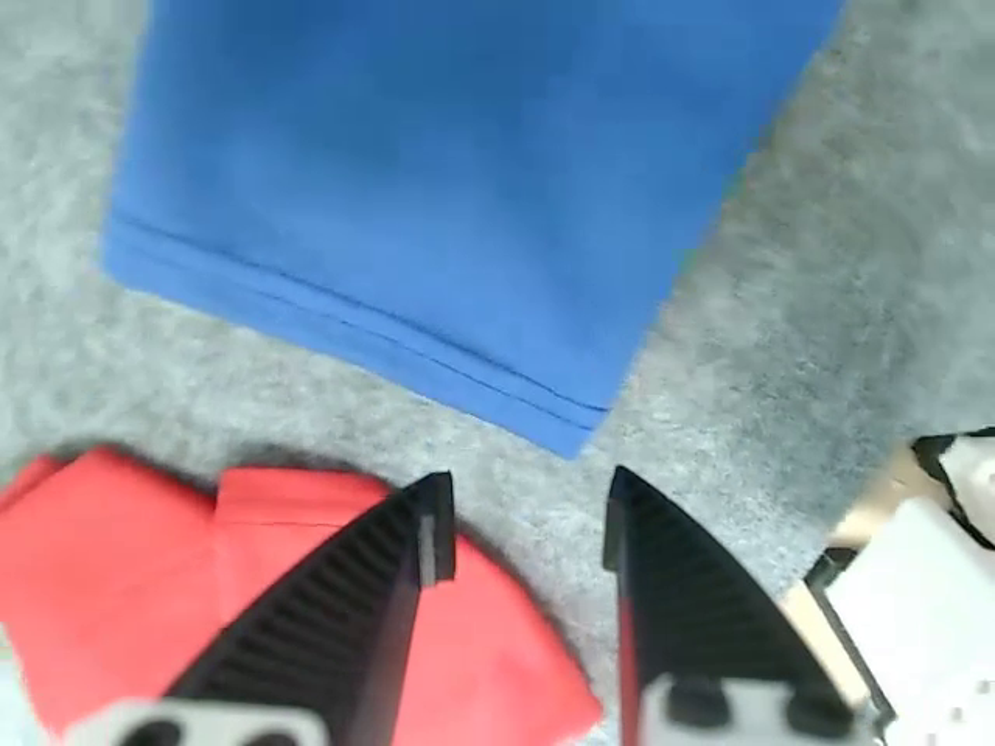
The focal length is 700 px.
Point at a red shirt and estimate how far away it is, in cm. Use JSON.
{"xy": [142, 577], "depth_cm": 22.2}
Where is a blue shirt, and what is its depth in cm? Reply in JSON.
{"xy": [453, 187], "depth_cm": 18.9}
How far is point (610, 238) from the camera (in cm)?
19.4
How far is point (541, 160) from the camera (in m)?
0.187
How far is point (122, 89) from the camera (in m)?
0.188
